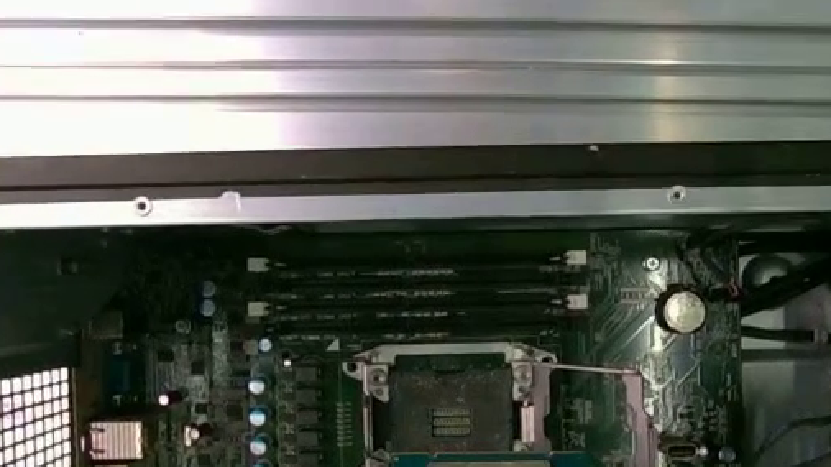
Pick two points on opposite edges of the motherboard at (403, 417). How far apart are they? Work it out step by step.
Physical size ~ 30.5 cm
Edges: (92, 417), (741, 417)
Size in the image = 741 - 92 = 649 px
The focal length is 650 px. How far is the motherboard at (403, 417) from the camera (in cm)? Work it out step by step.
Distance = focal length * physical size / size in the image = 650 * 30.5 / 649 = 30.5 cm
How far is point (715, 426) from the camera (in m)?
0.318
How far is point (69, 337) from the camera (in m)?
0.273
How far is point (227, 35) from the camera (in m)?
0.337
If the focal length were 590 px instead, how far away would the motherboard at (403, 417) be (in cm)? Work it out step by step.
Distance = focal length * physical size / size in the image = 590 * 30.5 / 649 = 27.7 cm
